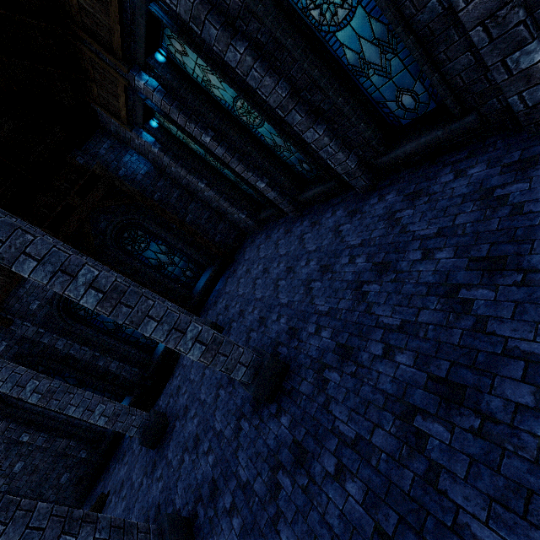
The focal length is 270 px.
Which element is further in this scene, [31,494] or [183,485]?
[31,494]

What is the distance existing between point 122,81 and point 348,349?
8254 millimetres

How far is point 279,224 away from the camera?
981 centimetres

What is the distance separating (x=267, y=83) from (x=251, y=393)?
5444 mm

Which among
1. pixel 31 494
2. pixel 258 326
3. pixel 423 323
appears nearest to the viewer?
pixel 423 323

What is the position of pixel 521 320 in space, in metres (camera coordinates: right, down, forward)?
(2.36, 0.47, 2.53)

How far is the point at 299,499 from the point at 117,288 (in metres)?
3.57

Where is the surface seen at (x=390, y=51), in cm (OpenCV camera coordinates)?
(177, -322, 397)

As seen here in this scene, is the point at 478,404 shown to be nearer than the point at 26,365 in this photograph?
Yes

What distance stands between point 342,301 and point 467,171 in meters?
2.74

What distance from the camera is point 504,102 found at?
363 cm

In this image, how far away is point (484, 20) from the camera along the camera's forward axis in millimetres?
2869

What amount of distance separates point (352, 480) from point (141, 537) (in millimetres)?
3399

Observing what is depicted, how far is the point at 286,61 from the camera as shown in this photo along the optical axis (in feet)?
15.2

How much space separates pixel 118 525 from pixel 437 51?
7.94 meters

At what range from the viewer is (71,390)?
22.6 feet

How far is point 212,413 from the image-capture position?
241 inches

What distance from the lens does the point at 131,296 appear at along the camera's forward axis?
3.81 m

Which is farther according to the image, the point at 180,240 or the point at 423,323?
the point at 180,240

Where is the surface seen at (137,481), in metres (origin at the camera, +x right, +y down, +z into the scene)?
(-3.55, 5.68, 7.25)

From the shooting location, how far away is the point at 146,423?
7477 mm

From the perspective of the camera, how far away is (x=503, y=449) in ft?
7.07

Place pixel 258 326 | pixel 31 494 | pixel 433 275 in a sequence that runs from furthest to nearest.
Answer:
1. pixel 31 494
2. pixel 258 326
3. pixel 433 275
